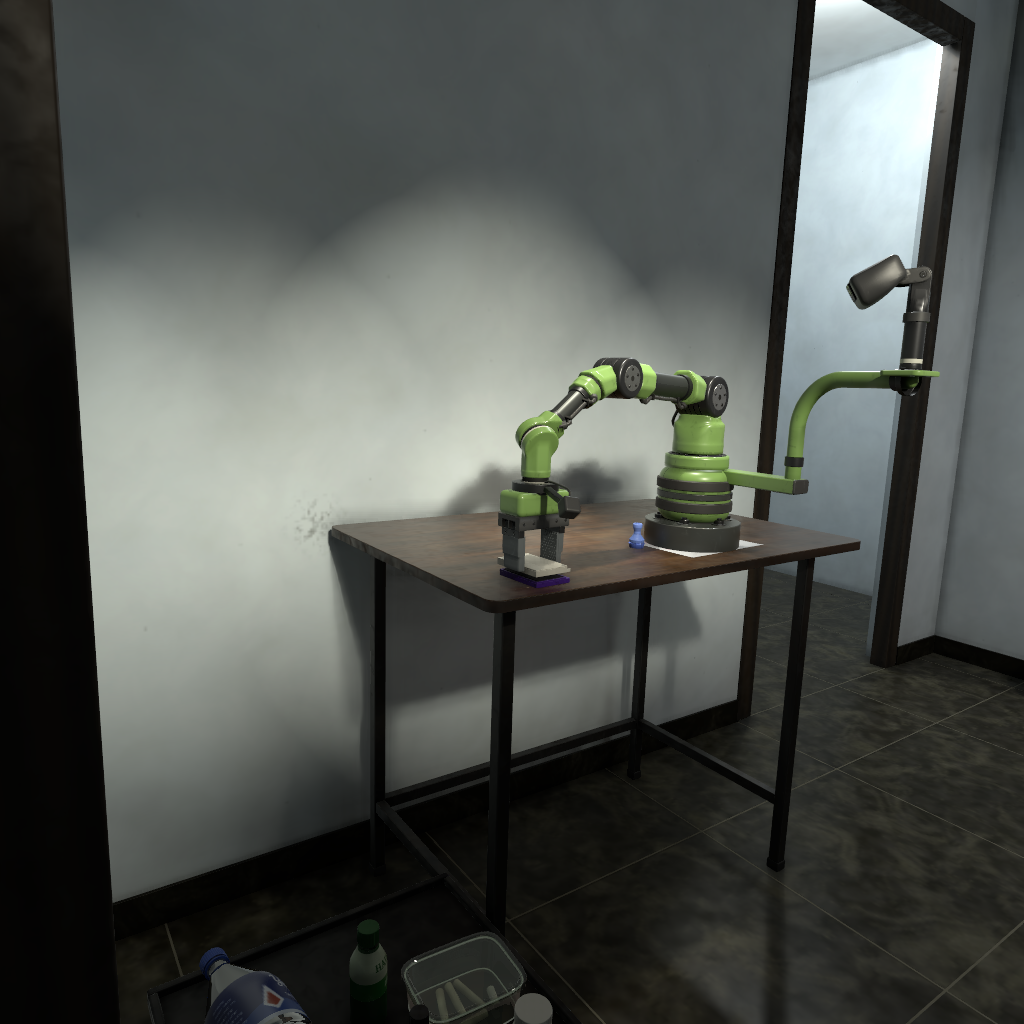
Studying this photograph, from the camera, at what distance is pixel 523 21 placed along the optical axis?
5.105ft

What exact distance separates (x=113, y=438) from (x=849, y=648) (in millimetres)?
2857

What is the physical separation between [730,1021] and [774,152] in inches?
80.95

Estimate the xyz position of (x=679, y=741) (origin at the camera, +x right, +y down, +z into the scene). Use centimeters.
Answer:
(41.9, 57.4, 185.0)

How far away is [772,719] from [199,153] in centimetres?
218.9

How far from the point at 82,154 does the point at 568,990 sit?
159.8 cm

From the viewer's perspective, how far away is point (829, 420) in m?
4.03

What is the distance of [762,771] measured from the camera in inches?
81.03

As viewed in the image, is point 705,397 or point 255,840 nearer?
point 705,397

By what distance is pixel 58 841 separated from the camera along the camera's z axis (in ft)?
1.48

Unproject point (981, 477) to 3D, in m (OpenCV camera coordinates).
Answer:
(1.822, -0.134, 2.872)

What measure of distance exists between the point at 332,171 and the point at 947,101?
7.539ft

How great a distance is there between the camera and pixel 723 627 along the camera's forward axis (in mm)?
2260

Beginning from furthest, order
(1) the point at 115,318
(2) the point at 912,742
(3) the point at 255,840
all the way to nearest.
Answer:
1. (2) the point at 912,742
2. (3) the point at 255,840
3. (1) the point at 115,318

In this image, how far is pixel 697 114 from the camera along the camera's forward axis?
187.3cm

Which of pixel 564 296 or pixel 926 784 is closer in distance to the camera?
pixel 564 296

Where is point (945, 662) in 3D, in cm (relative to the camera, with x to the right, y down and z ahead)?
(173.0, 60.1, 295.4)

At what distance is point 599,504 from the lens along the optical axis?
6.064 ft

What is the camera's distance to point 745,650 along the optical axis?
7.661 feet

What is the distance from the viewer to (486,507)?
1696 millimetres

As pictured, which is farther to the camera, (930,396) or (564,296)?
(930,396)

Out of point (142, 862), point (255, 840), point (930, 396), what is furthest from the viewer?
point (930, 396)

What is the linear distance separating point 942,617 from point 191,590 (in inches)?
114.14
